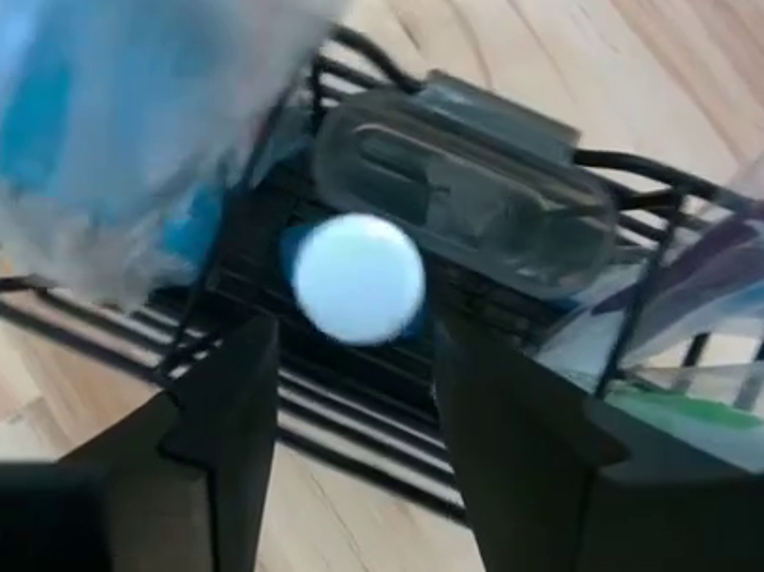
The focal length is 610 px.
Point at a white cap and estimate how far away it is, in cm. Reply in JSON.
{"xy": [359, 265], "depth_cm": 10.3}
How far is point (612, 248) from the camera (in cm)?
11.4
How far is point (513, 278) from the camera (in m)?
0.118
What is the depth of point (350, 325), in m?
0.103
